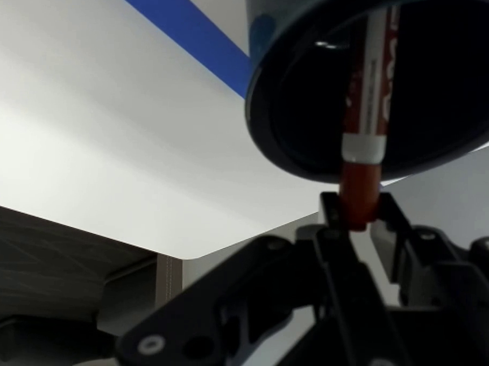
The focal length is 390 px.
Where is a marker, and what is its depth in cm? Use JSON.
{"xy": [369, 115], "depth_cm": 14.6}
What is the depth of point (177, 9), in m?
0.19
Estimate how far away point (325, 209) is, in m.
0.15
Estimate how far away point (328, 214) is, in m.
0.15
